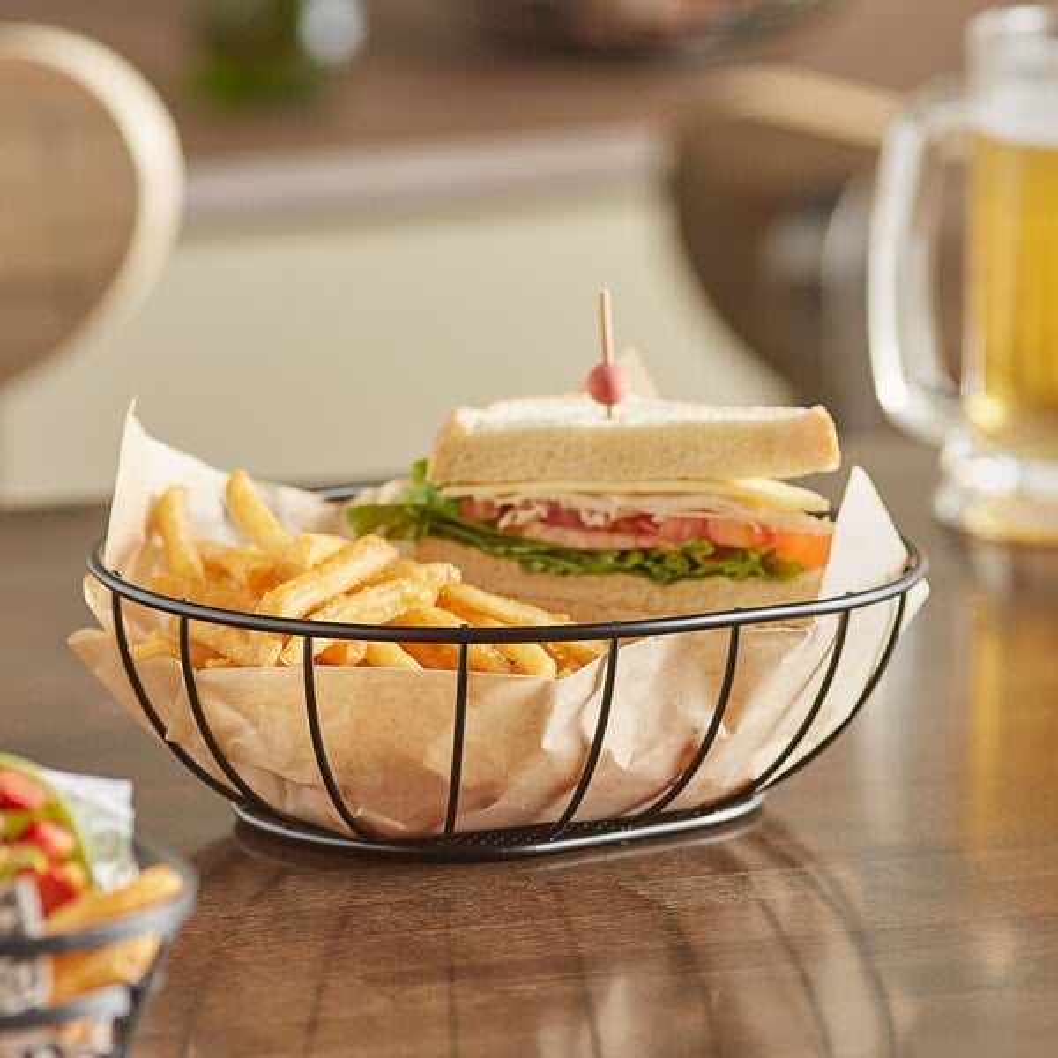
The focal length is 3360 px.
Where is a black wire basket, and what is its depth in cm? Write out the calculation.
Pixel: (610, 683)
Opposite edges: (152, 725), (871, 690)
Size in pixels = sqrt((871 - 152)**2 + (725 - 690)**2) = 720 px
Physical size ~ 19.2 cm
Distance from the camera = focal length * physical size / size in pixels = 3360 * 19.2 / 720 = 89.6 cm
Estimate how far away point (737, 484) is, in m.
0.974
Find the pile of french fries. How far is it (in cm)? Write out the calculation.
Pixel: (330, 598)
Opposite edges: (164, 559), (598, 651)
Size in pixels = sqrt((598 - 164)**2 + (651 - 559)**2) = 444 px
Physical size ~ 12.0 cm
Distance from the camera = focal length * physical size / size in pixels = 3360 * 12.0 / 444 = 90.8 cm
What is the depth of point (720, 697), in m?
0.872
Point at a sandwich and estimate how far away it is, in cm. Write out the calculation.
Pixel: (619, 503)
Opposite edges: (355, 503), (827, 506)
Size in pixels = sqrt((827 - 355)**2 + (506 - 503)**2) = 472 px
Physical size ~ 13.8 cm
Distance from the camera = focal length * physical size / size in pixels = 3360 * 13.8 / 472 = 98.2 cm
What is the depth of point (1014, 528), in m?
1.227
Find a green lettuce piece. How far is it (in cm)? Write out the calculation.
Pixel: (552, 558)
Opposite edges: (348, 508), (796, 575)
Size in pixels = sqrt((796 - 348)**2 + (575 - 508)**2) = 453 px
Physical size ~ 13.3 cm
Distance from the camera = focal length * physical size / size in pixels = 3360 * 13.3 / 453 = 98.6 cm
